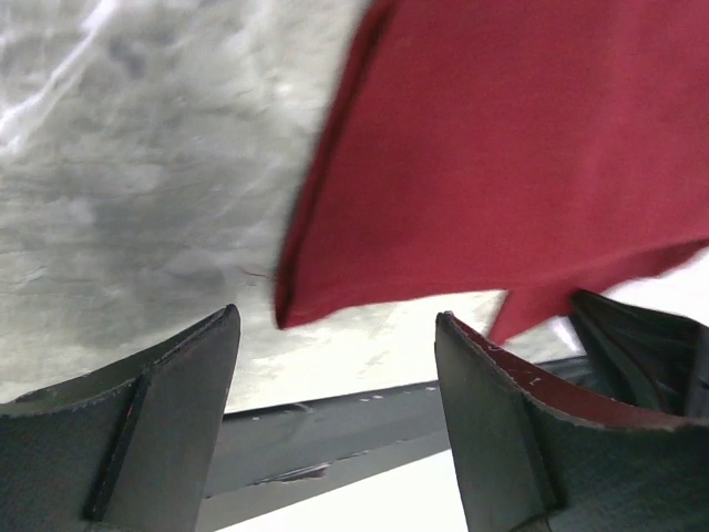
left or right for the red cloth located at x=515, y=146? right
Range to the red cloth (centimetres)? 17.0
